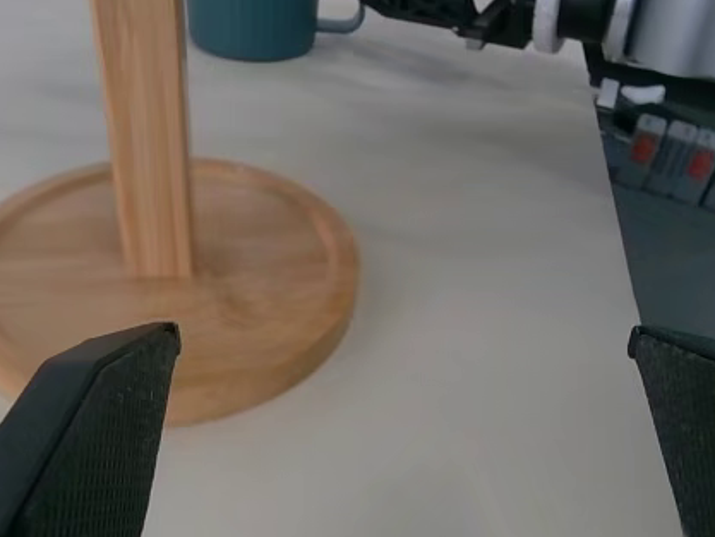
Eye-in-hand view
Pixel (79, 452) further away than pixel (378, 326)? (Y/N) N
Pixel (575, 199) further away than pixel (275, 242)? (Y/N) Y
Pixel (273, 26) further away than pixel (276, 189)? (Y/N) Y
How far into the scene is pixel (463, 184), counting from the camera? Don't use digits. Three hundred four millimetres
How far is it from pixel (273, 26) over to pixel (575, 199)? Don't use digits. One hundred ninety millimetres
